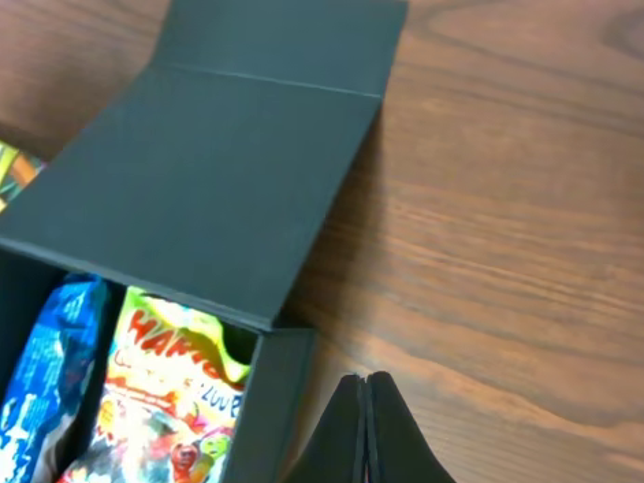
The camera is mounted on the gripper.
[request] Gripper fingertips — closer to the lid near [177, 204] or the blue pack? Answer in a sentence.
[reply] The lid is nearest.
